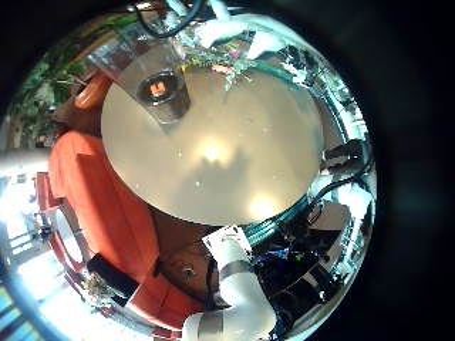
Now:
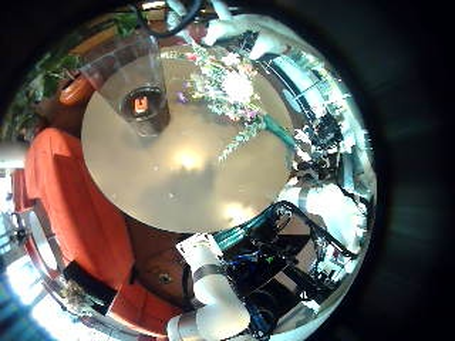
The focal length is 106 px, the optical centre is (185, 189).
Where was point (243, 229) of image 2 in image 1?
[275, 222]
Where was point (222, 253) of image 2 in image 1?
[251, 248]
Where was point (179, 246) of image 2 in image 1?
[206, 239]
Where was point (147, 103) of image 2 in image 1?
[164, 86]
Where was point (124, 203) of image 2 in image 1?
[147, 192]
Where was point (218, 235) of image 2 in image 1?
[247, 229]
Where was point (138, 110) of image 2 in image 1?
[156, 94]
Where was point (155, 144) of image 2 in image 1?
[177, 130]
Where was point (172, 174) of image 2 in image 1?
[198, 162]
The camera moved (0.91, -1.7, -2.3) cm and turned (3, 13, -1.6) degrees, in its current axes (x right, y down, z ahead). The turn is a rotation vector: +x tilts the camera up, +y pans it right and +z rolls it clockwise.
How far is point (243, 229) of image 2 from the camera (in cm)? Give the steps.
In image 1: (275, 222)
Lens distortion: too large to triangulate
Depth by eye: about 39.1 cm
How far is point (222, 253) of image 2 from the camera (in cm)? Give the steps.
In image 1: (251, 248)
Lens distortion: too large to triangulate
Depth by eye: about 38.7 cm
